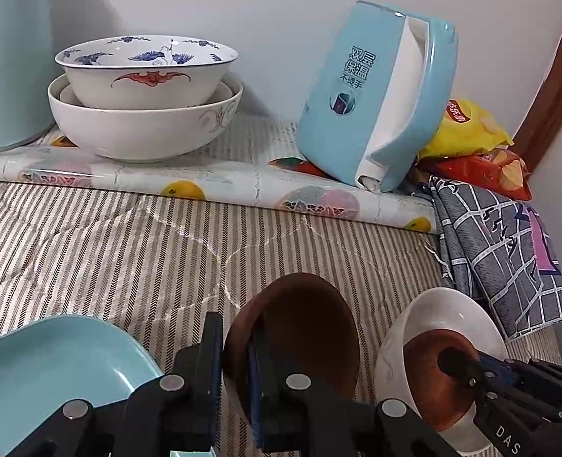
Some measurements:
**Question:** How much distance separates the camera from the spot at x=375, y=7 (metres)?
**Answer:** About 0.244 m.

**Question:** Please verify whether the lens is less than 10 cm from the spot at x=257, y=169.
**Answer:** no

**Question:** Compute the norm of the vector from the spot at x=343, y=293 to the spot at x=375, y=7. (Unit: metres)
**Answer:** I get 0.277 m.

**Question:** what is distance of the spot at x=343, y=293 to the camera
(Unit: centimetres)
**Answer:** Around 25.4 cm.

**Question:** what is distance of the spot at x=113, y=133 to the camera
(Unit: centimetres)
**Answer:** About 20.7 cm from the camera.

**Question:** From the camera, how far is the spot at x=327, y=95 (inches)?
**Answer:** Looks like 12.0 in.

